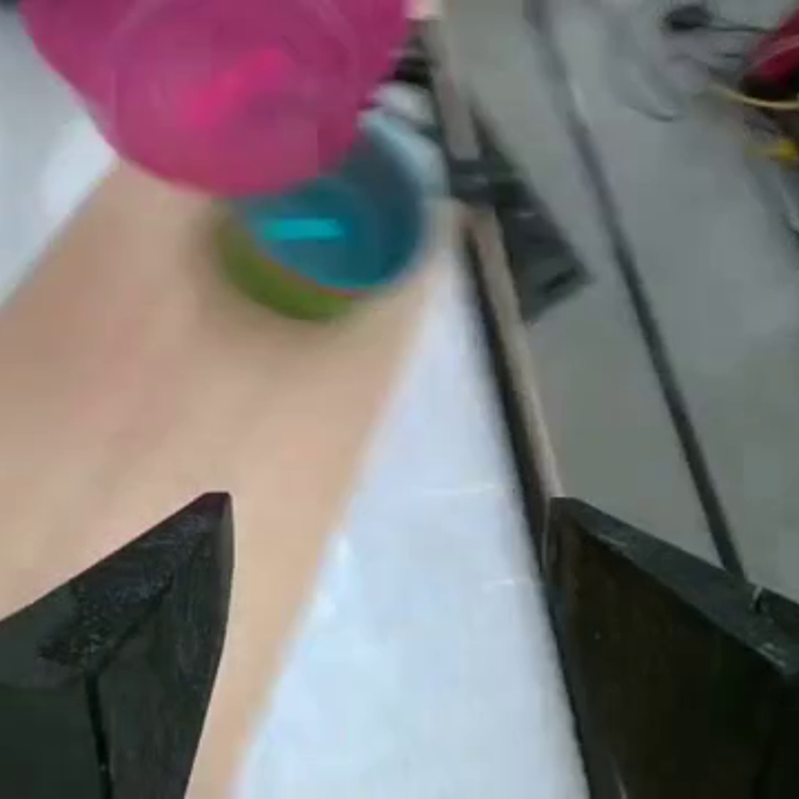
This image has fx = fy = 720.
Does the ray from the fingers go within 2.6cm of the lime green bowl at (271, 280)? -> no
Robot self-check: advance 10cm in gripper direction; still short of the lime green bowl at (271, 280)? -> yes
